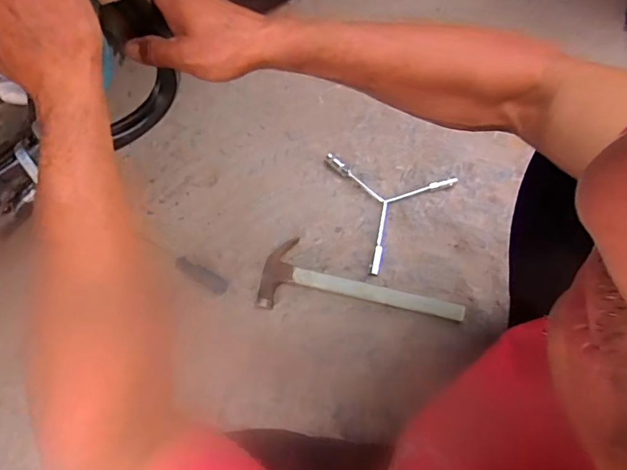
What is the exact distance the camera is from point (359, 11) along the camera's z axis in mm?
1010

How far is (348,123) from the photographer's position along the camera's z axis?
841 mm

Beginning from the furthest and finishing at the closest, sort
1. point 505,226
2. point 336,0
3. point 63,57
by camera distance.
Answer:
point 336,0 > point 505,226 > point 63,57

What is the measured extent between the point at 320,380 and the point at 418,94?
0.467 m

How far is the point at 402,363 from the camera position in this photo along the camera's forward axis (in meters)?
0.696

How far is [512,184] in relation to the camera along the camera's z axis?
817mm

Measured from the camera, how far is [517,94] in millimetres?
382

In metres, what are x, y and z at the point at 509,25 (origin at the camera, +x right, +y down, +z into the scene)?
(0.442, -0.472, 1.022)

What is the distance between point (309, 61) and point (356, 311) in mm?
437

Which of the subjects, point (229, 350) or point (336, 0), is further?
point (336, 0)

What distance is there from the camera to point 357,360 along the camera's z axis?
70.6cm

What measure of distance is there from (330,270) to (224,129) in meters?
0.338

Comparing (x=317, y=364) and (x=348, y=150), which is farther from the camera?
(x=348, y=150)

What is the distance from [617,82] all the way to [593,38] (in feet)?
2.584

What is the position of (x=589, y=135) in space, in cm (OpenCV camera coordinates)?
(20.6, -7.4, 33.9)

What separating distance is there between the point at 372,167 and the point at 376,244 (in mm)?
151

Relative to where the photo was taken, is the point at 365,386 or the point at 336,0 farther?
the point at 336,0

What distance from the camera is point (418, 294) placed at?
74.6cm

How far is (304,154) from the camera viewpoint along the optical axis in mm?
839

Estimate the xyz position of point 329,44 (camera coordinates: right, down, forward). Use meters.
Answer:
(0.014, -0.162, 0.385)

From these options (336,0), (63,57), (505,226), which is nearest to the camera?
(63,57)

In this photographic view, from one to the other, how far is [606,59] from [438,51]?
2.585ft

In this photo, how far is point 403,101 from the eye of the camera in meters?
0.419
